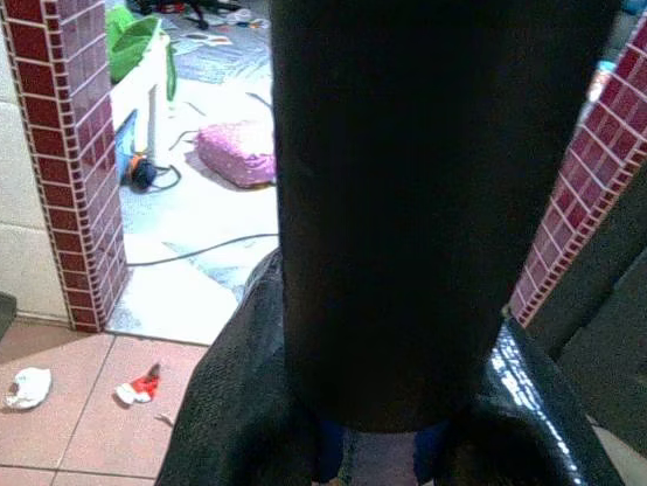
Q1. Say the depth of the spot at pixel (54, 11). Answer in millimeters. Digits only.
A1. 588

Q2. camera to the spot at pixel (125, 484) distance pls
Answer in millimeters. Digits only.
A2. 801

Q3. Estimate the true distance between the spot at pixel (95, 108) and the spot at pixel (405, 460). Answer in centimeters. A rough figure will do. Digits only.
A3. 84

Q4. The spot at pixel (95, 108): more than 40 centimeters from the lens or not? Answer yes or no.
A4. yes

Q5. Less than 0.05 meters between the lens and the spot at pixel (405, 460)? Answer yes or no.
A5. no

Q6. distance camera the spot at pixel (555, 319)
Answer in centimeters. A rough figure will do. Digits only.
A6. 98

